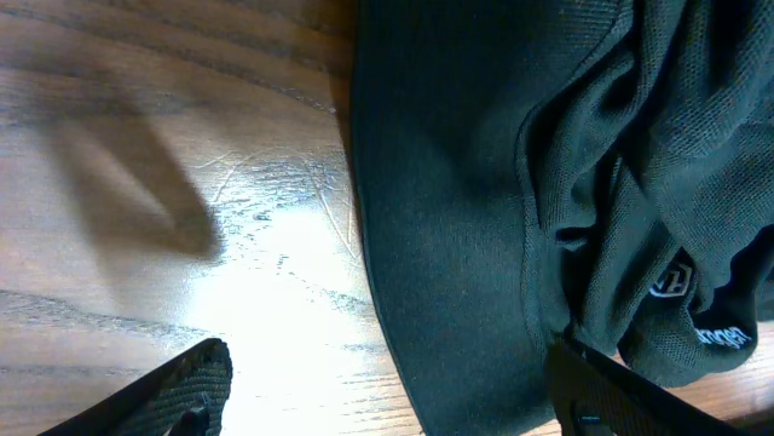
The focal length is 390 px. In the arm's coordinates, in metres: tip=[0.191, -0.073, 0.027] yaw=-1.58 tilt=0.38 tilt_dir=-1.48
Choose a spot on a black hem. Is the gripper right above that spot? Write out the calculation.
Black hem: at (484, 182)
Where the gripper would land: (341, 272)
Error right in the picture ≈ 0.042 m
Error up in the picture ≈ 0.031 m
Picture right, in the arm's axes = (cos(yaw), sin(yaw)) = (cos(-1.58), sin(-1.58)) = (-0.009, -1.000)
Picture up, in the arm's axes = (-sin(yaw), cos(yaw)) = (1.000, -0.009)
Move = error right × picture right + error up × picture up = 0.042 × (-0.009, -1.000) + 0.031 × (1.000, -0.009) = (0.031, -0.042) m
New position = tip + move = (0.191, -0.073) + (0.031, -0.042) = (0.222, -0.115) m
Distance to move = √(0.031² + (-0.042)²) = 0.052 m
Lined up (within 0.02 m)? 0.052 ≥ 0.02, so no
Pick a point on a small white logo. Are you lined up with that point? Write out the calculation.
Small white logo: at (671, 281)
Where the gripper would land: (341, 272)
Error right in the picture ≈ 0.105 m
Error up in the picture ≈ -0.003 m
Picture right, in the arm's axes = (cos(yaw), sin(yaw)) = (cos(-1.58), sin(-1.58)) = (-0.009, -1.000)
Picture up, in the arm's axes = (-sin(yaw), cos(yaw)) = (1.000, -0.009)
Move = error right × picture right + error up × picture up = 0.105 × (-0.009, -1.000) + (-0.003) × (1.000, -0.009) = (-0.004, -0.105) m
New position = tip + move = (0.191, -0.073) + (-0.004, -0.105) = (0.187, -0.178) m
Distance to move = √((-0.004)² + (-0.105)²) = 0.105 m
Lined up (within 0.02 m)? 0.105 ≥ 0.02, so no
